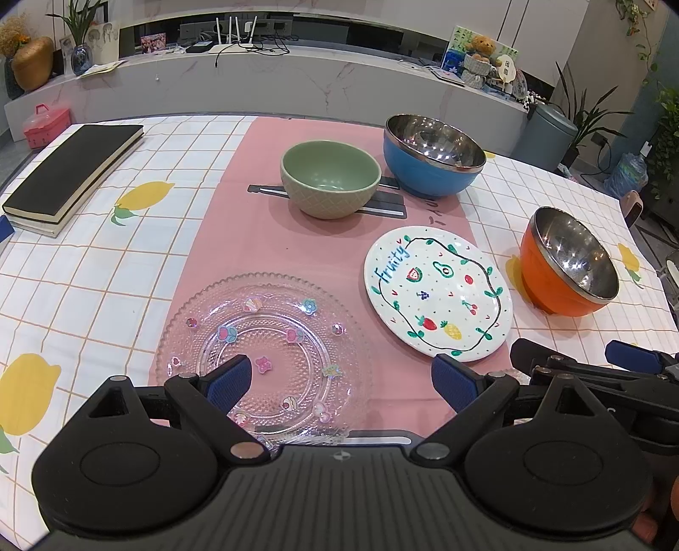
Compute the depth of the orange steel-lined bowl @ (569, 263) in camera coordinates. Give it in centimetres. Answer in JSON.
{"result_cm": 28.2}
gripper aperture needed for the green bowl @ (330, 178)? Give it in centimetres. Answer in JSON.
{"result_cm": 9.6}
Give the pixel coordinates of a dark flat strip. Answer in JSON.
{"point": [382, 206]}
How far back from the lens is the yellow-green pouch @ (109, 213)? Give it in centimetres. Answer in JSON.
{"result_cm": null}
